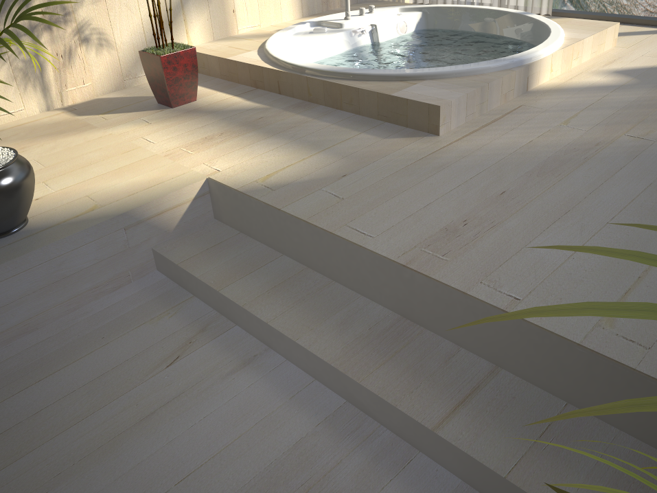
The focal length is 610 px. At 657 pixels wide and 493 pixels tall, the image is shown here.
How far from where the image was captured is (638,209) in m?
1.81

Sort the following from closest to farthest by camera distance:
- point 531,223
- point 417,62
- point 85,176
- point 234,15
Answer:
point 531,223
point 85,176
point 417,62
point 234,15

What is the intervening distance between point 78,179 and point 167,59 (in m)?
0.83

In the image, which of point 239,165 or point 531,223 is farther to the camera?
point 239,165

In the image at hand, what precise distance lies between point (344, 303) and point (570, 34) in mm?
2202

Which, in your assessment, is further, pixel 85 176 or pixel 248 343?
pixel 85 176

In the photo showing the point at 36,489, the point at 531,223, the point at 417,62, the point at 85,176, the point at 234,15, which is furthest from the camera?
the point at 234,15

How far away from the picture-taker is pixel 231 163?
230 centimetres

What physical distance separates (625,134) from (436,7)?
1991mm

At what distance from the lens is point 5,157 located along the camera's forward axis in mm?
1879

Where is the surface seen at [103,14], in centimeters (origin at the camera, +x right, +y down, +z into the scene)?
(-117, -120, 308)

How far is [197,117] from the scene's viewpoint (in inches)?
110

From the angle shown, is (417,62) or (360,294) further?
(417,62)

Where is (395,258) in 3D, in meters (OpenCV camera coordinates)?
(0.18, 0.03, 1.67)

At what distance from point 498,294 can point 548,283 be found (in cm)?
14

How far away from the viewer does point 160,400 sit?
1.65 m

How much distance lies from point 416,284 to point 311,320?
1.06ft

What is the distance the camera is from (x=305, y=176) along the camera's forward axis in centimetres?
216

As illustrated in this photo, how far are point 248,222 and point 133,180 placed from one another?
48cm

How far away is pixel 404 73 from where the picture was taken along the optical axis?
8.63ft

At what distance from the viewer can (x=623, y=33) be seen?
11.7ft

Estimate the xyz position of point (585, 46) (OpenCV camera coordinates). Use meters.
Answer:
(1.32, -1.02, 3.07)

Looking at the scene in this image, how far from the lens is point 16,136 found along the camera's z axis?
2729 mm
